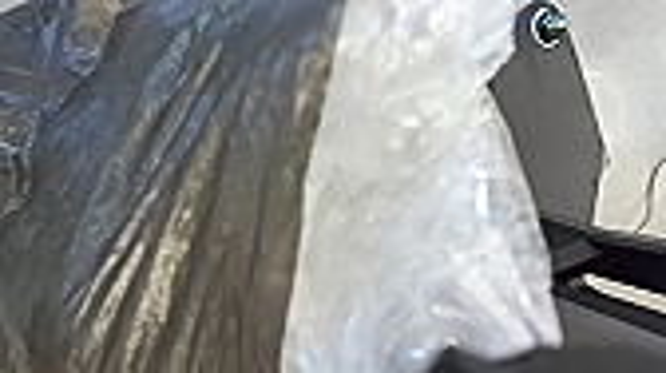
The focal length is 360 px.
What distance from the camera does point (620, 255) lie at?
275mm

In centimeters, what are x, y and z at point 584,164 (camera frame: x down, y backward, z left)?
(-3.3, -53.4, -37.4)

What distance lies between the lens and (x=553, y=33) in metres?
0.517

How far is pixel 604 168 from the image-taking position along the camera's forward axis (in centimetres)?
54.7

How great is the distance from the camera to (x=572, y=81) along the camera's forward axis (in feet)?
1.740

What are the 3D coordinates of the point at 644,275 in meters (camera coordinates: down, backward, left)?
(0.066, -0.267, -0.231)

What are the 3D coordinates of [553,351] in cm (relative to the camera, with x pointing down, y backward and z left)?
(3.7, -8.1, -5.0)

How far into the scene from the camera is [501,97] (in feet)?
1.631

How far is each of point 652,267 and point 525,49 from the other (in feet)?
1.174

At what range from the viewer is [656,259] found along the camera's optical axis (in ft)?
0.828

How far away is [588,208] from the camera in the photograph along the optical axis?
21.00 inches

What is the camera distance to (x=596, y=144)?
541mm

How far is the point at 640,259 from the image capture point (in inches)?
10.48
